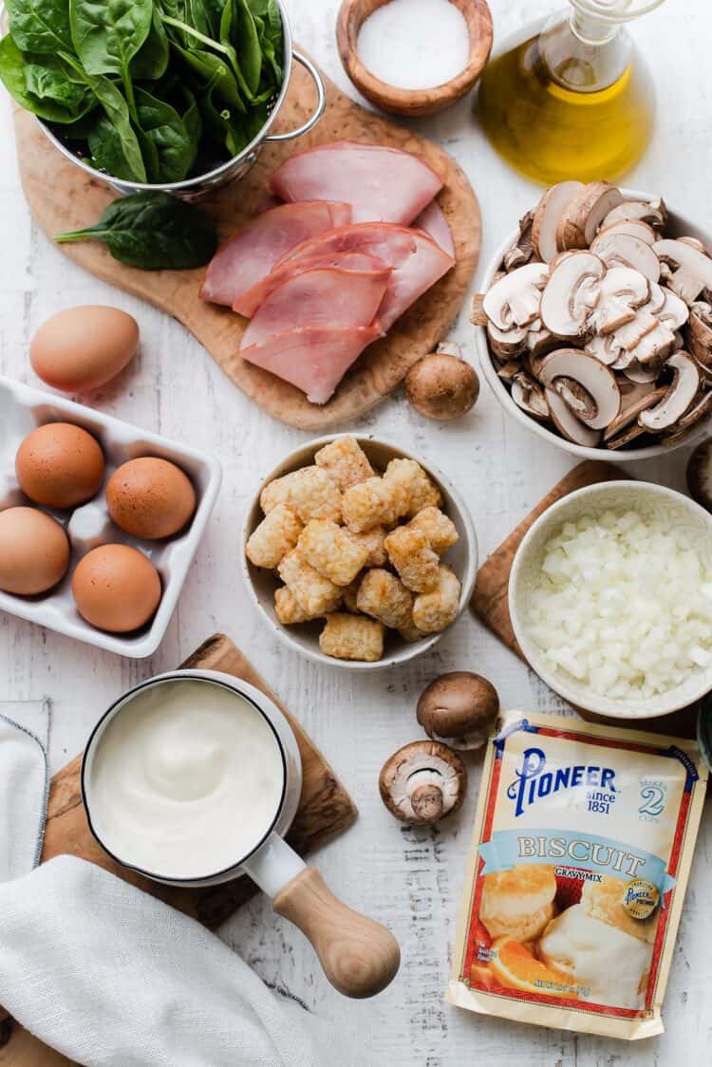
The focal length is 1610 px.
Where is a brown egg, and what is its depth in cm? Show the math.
Location: (84, 346)
Opposite edges: (32, 366), (138, 327)
Size in the image = sqrt((138 - 32)^2 + (366 - 327)^2) = 113 px
Physical size ≈ 5.6 cm
Depth = focal length * physical size / size in the image = 1610 * 5.6 / 113 = 79.8 cm
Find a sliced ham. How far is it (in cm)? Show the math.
Location: (360, 179)
Opposite edges: (276, 171), (440, 188)
Size in the image = sqrt((440 - 276)^2 + (188 - 171)^2) = 165 px
Physical size ≈ 8.5 cm
Depth = focal length * physical size / size in the image = 1610 * 8.5 / 165 = 82.9 cm
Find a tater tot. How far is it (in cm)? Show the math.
Location: (305, 494)
Opposite edges: (263, 490), (341, 498)
Size in the image = sqrt((341 - 263)^2 + (498 - 490)^2) = 78 px
Physical size ≈ 3.7 cm
Depth = focal length * physical size / size in the image = 1610 * 3.7 / 78 = 76.4 cm
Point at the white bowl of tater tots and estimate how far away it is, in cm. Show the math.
Location: (358, 552)
Opposite edges: (274, 470), (440, 634)
Size in the image = sqrt((440 - 274)^2 + (634 - 470)^2) = 233 px
Physical size ≈ 11.1 cm
Depth = focal length * physical size / size in the image = 1610 * 11.1 / 233 = 76.7 cm
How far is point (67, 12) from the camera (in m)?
0.749
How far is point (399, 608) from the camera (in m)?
0.762
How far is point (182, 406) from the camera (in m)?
0.839
